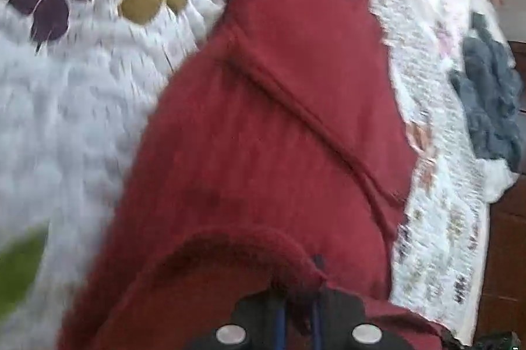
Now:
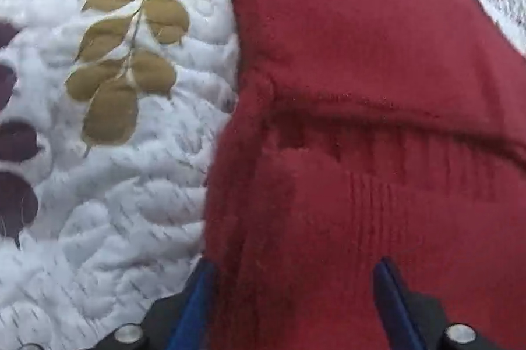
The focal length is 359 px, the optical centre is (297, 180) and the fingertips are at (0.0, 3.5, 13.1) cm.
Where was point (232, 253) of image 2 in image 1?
[169, 127]
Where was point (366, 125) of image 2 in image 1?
[272, 98]
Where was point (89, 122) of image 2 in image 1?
[127, 2]
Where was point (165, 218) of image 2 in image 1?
[142, 83]
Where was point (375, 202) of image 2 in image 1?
[258, 148]
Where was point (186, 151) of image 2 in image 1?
[170, 52]
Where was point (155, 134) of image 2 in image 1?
[161, 31]
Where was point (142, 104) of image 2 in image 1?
[162, 10]
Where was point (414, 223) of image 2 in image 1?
[275, 180]
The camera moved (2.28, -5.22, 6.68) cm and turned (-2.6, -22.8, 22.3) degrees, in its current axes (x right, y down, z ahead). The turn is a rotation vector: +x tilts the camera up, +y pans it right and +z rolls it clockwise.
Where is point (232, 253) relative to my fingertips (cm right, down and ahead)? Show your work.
In image 1: (169, 127)
Lens distortion: small
Corrected for the turn = (169, 127) rotated by (2.6, 22.8, -22.3) degrees = (301, 137)
Parallax in y = 137 − 253 = -116 px
Pixels from centre = 137 − 180 = -43 px
Depth = (focal length × move down − pixels from centre × move ahead) ÷ parallax = (359 × (-5.22) − (-43) × 6.68) ÷ (-116) = (-1873.98 − (-287.24)) ÷ (-116) = -1586.74 ÷ (-116) = 13.7 cm
Right of the camera ≈ -2.6 cm
Down from the camera ≈ 2.9 cm
Offset = (right, down, depth) − fingertips = (-2.6, 2.9, 13.7) − (0.0, 3.5, 13.1) = (-2.6, -0.6, 0.6) cm
Would closing now pinch that exact spot? maybe
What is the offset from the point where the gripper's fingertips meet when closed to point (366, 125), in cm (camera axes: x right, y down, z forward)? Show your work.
In image 1: (272, 98)
Lens distortion: small
Corrected for the turn = (272, 98) rotated by (2.6, 22.8, -22.3) degrees = (381, 66)
Parallax in y = 66 − 125 = -59 px
Pixels from centre = 66 − 180 = -114 px
Depth = (focal length × move down − pixels from centre × move ahead) ÷ parallax = (359 × (-5.22) − (-114) × 6.68) ÷ (-59) = (-1873.98 − (-761.52)) ÷ (-59) = -1112.46 ÷ (-59) = 18.9 cm
Right of the camera = (x − centre x) × depth ÷ focal length = (366 − 297) × 18.9 ÷ 359 = 3.6 cm
Down from the camera = (y − centre y) × depth ÷ focal length = (125 − 180) × 18.9 ÷ 359 = -2.9 cm
Offset = (right, down, depth) − fingertips = (3.6, -2.9, 18.9) − (0.0, 3.5, 13.1) = (3.6, -6.4, 5.8) cm
Would closing now pinch that exact spot? no
